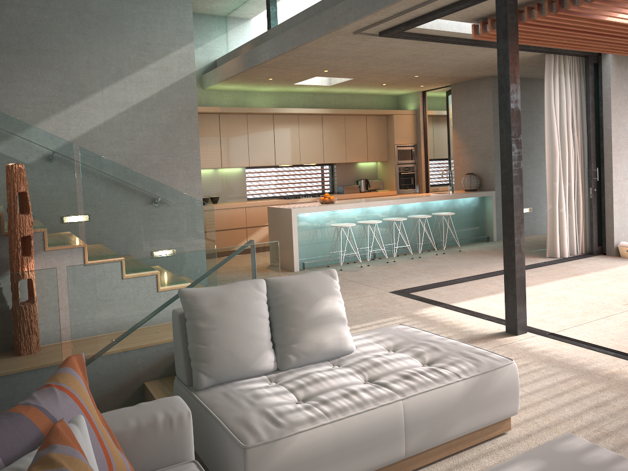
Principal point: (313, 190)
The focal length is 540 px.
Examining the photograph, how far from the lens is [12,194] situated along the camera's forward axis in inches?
178

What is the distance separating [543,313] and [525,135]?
568cm

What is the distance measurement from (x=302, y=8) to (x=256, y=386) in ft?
19.4

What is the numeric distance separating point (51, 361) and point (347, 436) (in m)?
1.74

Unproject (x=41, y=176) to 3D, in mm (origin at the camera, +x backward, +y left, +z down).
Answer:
(-4870, 2450, -123)

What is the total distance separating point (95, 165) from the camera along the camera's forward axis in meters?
5.10

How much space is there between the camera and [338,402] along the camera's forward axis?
2.45 m

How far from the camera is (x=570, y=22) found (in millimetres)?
5296

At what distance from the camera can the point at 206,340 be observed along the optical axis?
2701 millimetres

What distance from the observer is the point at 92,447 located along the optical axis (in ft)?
5.55

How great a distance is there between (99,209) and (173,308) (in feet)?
7.18

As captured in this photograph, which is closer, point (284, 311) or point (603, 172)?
point (284, 311)

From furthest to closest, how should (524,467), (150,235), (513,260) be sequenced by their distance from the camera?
(150,235), (513,260), (524,467)

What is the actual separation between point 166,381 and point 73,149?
263cm

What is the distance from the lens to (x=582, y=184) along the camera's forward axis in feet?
26.5

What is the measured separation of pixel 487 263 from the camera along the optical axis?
302 inches

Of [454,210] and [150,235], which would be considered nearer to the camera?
[150,235]

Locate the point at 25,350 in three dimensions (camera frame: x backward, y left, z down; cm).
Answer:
(-294, 157, 87)

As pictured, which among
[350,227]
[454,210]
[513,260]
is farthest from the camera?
[454,210]

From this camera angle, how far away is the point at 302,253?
793cm

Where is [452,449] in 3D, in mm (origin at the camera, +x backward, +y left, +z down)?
(-2697, -691, 1293)

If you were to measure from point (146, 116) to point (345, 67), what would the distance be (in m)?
3.12

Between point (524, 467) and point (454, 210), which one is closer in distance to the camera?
point (524, 467)
